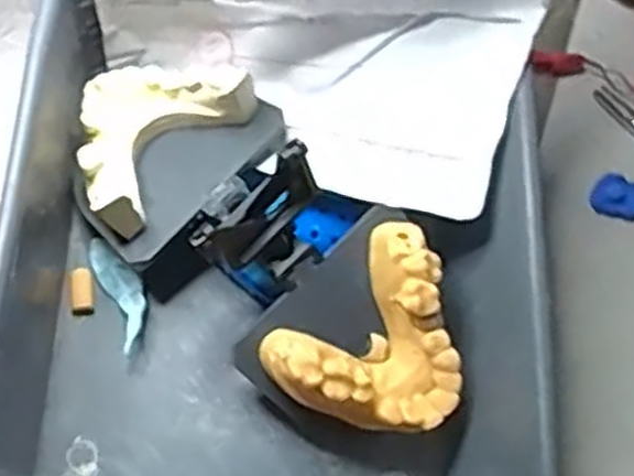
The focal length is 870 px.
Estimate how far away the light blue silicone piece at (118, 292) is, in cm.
29.8
